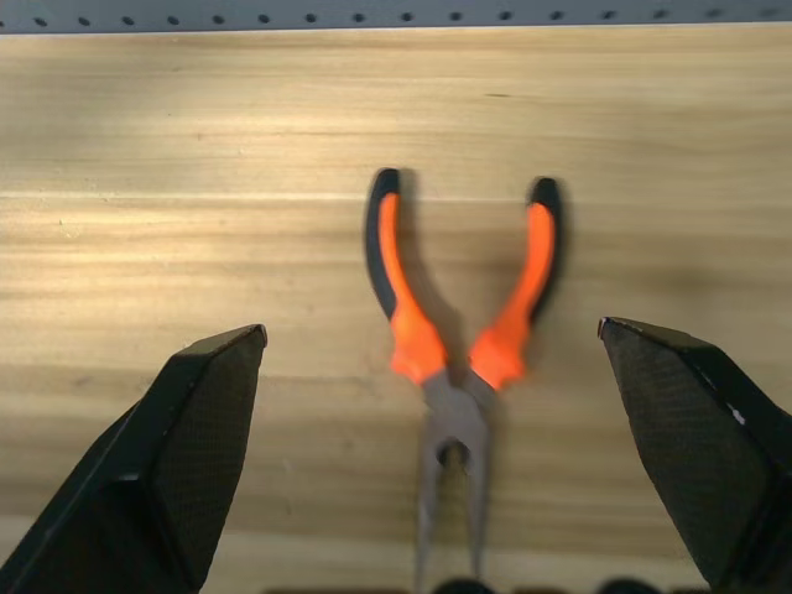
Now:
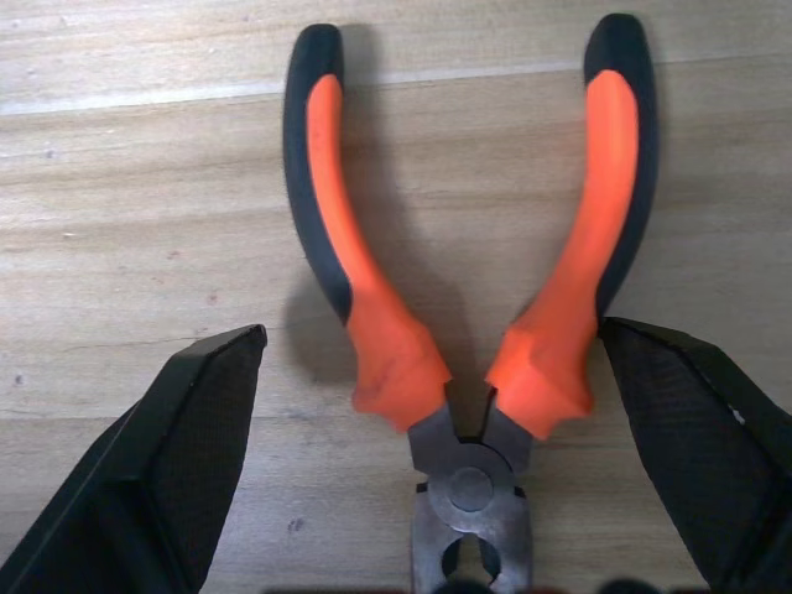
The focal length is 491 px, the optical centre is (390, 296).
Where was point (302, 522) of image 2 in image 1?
[353, 444]
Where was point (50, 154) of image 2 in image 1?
[221, 221]
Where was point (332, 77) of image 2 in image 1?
[393, 194]
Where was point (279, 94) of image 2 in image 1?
[360, 201]
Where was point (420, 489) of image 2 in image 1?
[427, 417]
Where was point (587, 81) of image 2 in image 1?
[526, 208]
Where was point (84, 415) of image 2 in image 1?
hidden
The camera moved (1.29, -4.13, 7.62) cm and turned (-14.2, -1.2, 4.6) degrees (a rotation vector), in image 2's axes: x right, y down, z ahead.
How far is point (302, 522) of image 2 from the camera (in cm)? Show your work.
Same point in image 1: (353, 444)
Lens distortion: small
Corrected for the turn = (353, 444) rotated by (14.2, 1.2, -4.6) degrees = (371, 320)
Shift in y = 320 - 522 = -202 px
Pixels from centre = 320 - 296 = 24 px
Depth = (focal length * move down - pixels from centre * move ahead) / shift = (491 * (-4.13) - 24 * 7.62) / (-202) = (-2027.83 - 182.88) / (-202) = -2210.71 / (-202) = 10.9 cm
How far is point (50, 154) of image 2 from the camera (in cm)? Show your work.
Same point in image 1: (221, 221)
Lens distortion: small
Corrected for the turn = (221, 221) rotated by (14.2, 1.2, -4.6) degrees = (210, 105)
Shift in x = 210 - 50 = 160 px
Pixels from centre = 210 - 390 = -180 px
Depth = (focal length * move right - pixels from centre * move ahead) / shift = (491 * 1.29 - (-180) * 7.62) / 160 = (633.39 - (-1371.6)) / 160 = 2004.99 / 160 = 12.5 cm
